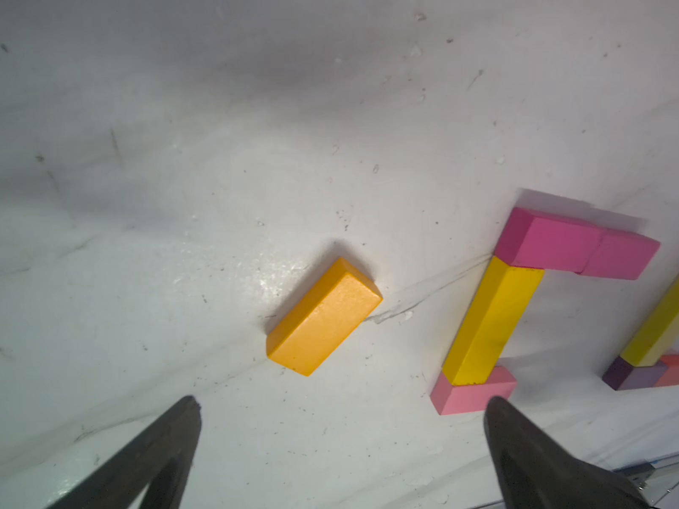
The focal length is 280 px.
(1) Could you check which is nearer to the camera, the surface at x=465, y=128 or the surface at x=574, y=461?
Solution: surface at x=574, y=461
(2) Camera distance of the surface at x=610, y=72? I need it in cm. Number only.
Solution: 13.5
(3) Which is closer: the surface at x=211, y=359, the surface at x=291, y=217?
Solution: surface at x=291, y=217
(4) For this image, determine the depth of the surface at x=536, y=200. I need it in cm. Number only.
Solution: 15.9
(5) Checking: how far is the surface at x=215, y=126 from my camera right now? I need it in cm. Number only.
Solution: 10.8
